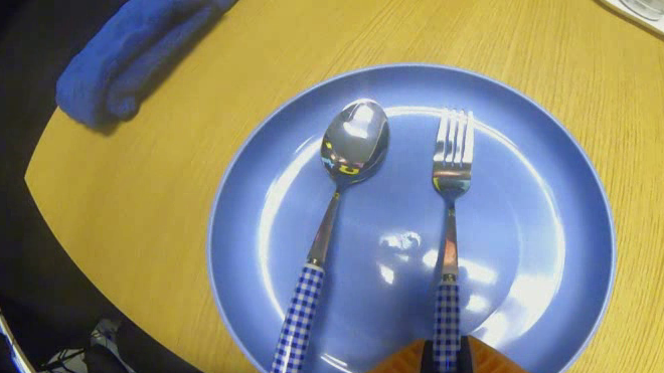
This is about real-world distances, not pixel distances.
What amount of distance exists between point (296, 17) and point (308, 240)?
0.771 ft

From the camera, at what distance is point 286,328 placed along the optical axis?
13.5 cm

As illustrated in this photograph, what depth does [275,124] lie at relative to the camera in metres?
0.18

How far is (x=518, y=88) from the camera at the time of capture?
0.19 metres

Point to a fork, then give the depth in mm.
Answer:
(449,211), 165 mm

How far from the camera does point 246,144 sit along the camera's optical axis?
0.18 m

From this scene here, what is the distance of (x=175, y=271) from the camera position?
8.04 inches

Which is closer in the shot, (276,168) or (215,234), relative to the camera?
(215,234)

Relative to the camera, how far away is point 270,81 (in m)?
0.24

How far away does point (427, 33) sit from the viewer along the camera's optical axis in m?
0.23

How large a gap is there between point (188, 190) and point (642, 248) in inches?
12.18

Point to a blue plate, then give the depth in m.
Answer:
(540,170), 0.157 m

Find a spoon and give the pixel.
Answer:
(331, 211)

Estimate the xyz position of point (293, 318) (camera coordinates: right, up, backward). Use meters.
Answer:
(-0.021, -0.065, -0.137)

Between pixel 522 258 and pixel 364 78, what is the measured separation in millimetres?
147

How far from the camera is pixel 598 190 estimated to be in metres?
0.13

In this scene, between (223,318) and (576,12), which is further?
(576,12)

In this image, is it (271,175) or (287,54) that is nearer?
(271,175)

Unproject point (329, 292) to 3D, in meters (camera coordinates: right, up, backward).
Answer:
(-0.004, -0.062, -0.166)

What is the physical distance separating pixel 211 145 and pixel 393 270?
16.4cm

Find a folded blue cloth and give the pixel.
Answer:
(134, 46)
